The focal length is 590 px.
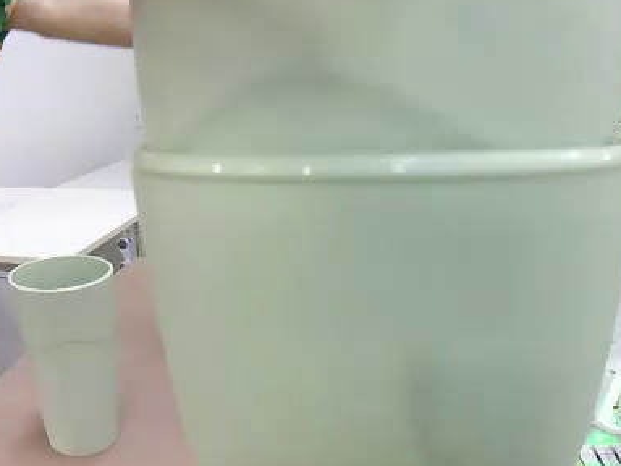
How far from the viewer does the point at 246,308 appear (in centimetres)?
6.7

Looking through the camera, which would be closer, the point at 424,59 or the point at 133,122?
the point at 424,59

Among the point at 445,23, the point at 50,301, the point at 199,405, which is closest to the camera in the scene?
the point at 445,23

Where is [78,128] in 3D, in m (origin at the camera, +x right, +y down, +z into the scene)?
(-1.072, -0.492, 2.547)

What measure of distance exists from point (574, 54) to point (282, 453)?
0.060 metres

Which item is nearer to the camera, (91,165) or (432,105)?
(432,105)

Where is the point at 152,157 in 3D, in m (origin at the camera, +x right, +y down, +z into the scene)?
(-0.019, -0.009, 0.070)

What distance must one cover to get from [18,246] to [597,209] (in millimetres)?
1183

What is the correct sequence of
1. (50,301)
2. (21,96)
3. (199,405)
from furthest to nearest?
(21,96)
(50,301)
(199,405)

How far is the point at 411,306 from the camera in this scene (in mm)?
63

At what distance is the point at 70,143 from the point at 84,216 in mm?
1351

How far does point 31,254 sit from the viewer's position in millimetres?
1037

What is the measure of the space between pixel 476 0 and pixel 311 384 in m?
0.046

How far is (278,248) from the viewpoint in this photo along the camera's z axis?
6.3 centimetres

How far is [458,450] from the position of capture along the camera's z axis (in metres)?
0.070

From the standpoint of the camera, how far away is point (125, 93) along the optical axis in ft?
10.002

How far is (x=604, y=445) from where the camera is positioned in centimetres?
71.9

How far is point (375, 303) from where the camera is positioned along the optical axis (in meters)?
0.063

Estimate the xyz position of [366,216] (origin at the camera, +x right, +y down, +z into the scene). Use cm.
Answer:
(0.6, -0.2, 6.0)

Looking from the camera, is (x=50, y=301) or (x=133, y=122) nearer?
(x=50, y=301)

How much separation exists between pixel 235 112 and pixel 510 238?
0.033 metres

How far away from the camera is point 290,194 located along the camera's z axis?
0.199ft
